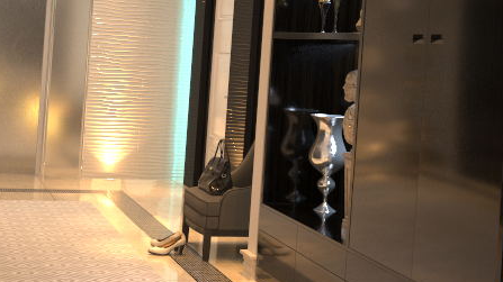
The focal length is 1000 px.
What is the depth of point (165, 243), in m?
6.126
